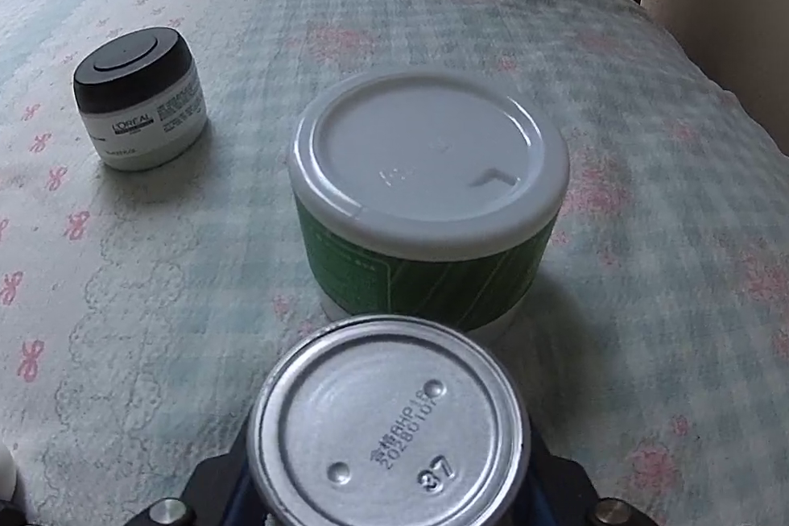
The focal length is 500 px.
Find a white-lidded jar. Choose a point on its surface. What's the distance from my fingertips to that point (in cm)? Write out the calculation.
Where the fingertips would meet: at (388, 429), depth ≈ 12.9 cm
White-lidded jar: at (426, 178), depth ≈ 11.1 cm
Ahead = object depth - fingertip depth = 11.1 - 12.9 = -1.8 cm
Right of the fingertips ≈ 0.8 cm
Down from the fingertips ≈ -6.3 cm
Distance = √(ahead² + right² + down²) = √((-1.8)² + 0.8² + (-6.3)²) = 6.6 cm
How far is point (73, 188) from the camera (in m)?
0.18
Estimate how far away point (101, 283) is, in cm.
15.5
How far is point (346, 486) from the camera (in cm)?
8.5
